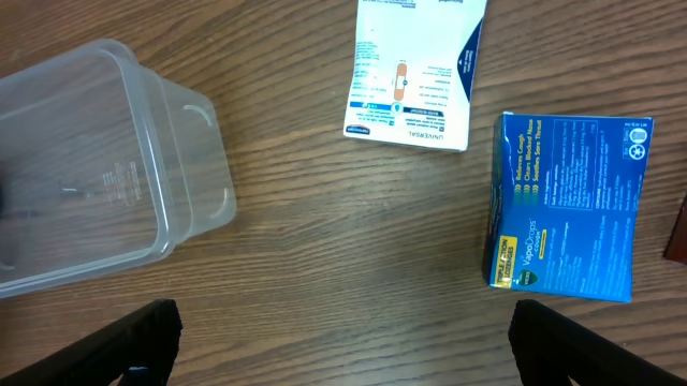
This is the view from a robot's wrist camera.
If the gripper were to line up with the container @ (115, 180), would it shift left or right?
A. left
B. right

A.

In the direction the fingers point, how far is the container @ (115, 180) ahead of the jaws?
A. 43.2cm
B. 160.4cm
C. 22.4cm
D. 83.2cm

C.

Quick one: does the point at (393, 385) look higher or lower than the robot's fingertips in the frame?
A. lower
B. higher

A.

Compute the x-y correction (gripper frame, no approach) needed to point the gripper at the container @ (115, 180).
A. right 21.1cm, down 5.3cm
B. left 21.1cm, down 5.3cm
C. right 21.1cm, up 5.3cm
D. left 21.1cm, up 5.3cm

B.

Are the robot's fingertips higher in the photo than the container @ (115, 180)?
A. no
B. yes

A.

